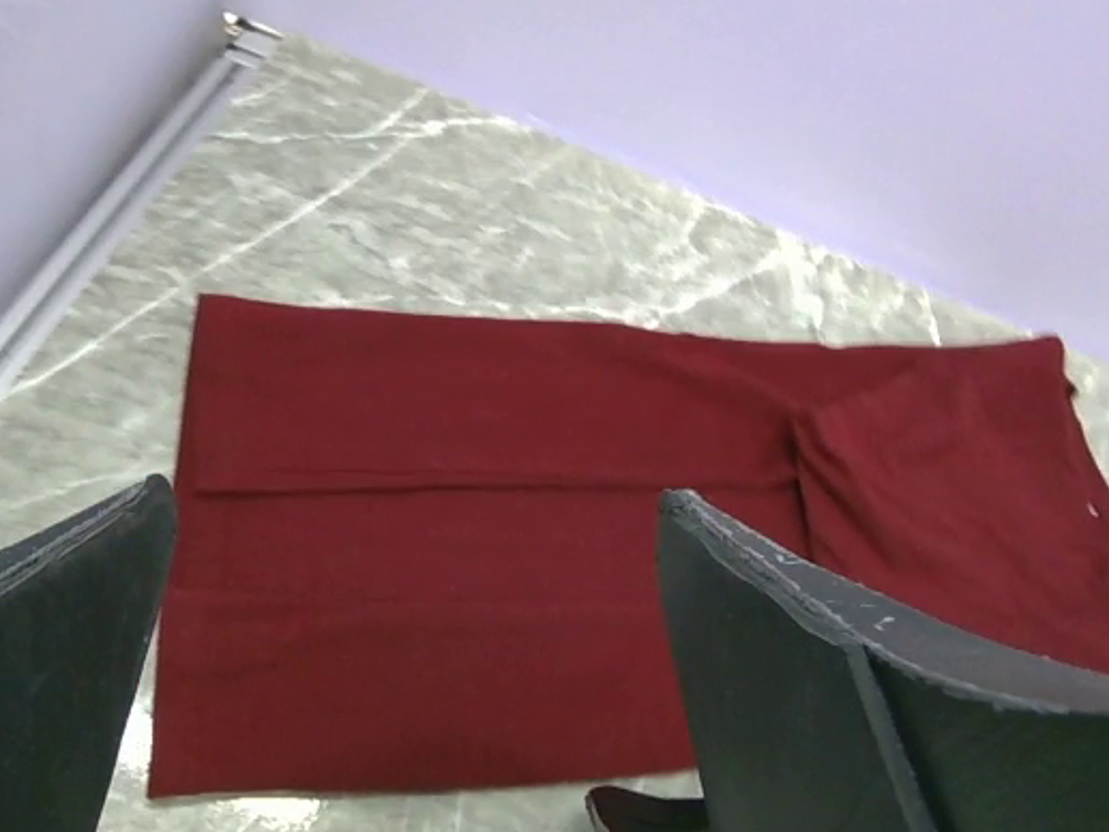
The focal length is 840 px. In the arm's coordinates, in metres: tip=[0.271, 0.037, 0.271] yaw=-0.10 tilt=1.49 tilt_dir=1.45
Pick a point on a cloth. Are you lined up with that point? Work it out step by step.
Cloth: at (412, 603)
Going straight down, the gripper lands at: (282, 781)
Offset right in the image ≈ 0.053 m
Offset up in the image ≈ 0.085 m
Image right, in the arm's axes = (cos(yaw), sin(yaw)) = (cos(-0.10), sin(-0.10)) = (0.995, -0.100)
Image up, in the arm's axes = (-sin(yaw), cos(yaw)) = (0.100, 0.995)
Move = offset right × image right + offset up × image up = 0.053 × (0.995, -0.100) + 0.085 × (0.100, 0.995) = (0.061, 0.079) m
New position = tip + move = (0.271, 0.037) + (0.061, 0.079) = (0.332, 0.116) m
Length of the move = √(0.061² + 0.079²) = 0.100 m
Lined up (within 0.02 m)? 0.100 ≥ 0.02, so no
